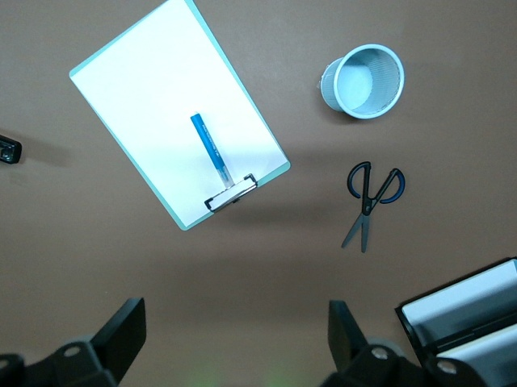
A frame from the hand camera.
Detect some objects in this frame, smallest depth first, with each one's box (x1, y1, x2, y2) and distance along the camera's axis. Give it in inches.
1. light blue mesh cup: [320, 44, 405, 119]; 18.9 in
2. clipboard with white paper: [69, 0, 290, 230]; 19.1 in
3. blue marker: [191, 113, 234, 189]; 19.2 in
4. small black object: [0, 135, 22, 164]; 19.7 in
5. black scissors: [342, 161, 406, 252]; 21.1 in

